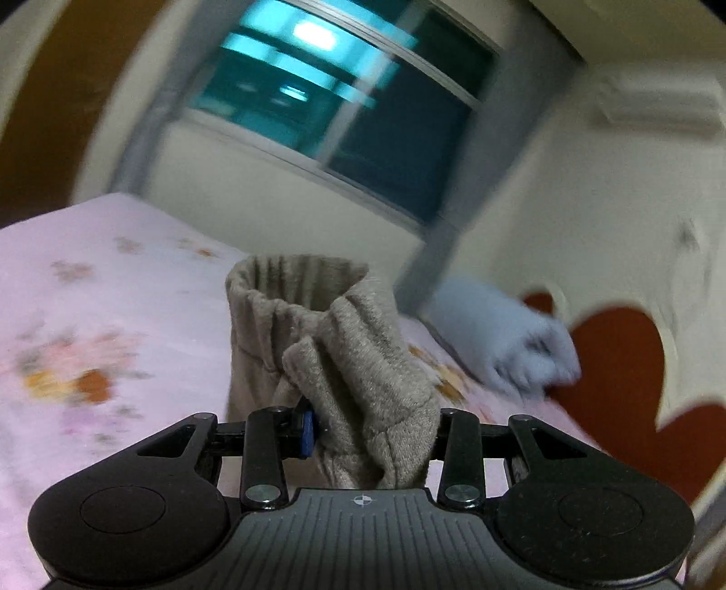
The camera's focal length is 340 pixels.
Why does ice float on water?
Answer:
Ice floats because it is less dense than liquid water.
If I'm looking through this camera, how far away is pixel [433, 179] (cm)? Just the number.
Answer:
189
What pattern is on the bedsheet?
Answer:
A floral print
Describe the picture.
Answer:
A black gripper holds a bunched grey-beige cloth over a bed with a pale pink floral sheet, with a curtained window and a rolled blue-grey bundle behind.
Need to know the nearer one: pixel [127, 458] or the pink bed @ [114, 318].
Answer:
pixel [127, 458]
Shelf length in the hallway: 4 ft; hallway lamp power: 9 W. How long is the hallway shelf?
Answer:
The hallway shelf is 4 ft long.
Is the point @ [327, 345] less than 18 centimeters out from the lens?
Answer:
Yep
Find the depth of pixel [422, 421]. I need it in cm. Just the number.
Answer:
11
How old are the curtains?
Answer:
Can't tell from the photo
